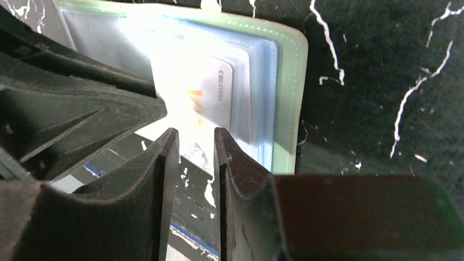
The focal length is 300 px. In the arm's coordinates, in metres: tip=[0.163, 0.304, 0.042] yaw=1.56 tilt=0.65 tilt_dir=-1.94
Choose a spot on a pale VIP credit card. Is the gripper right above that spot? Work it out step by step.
Pale VIP credit card: pixel (193, 76)
Spot straight below the gripper: (211, 117)
Gap right in the image ≈ -0.011 m
Gap up in the image ≈ 0.021 m
Image right, in the arm's axes = (cos(yaw), sin(yaw)) = (cos(1.56), sin(1.56)) = (0.011, 1.000)
Image up, in the arm's axes = (-sin(yaw), cos(yaw)) = (-1.000, 0.011)
Move = gap right × image right + gap up × image up = -0.011 × (0.011, 1.000) + 0.021 × (-1.000, 0.011) = (-0.021, -0.011) m
Target = tip + move = (0.163, 0.304) + (-0.021, -0.011) = (0.142, 0.293) m
Length of the move = √((-0.021)² + (-0.011)²) = 0.024 m
Lined up (within 0.02 m)? 0.024 ≥ 0.02, so no
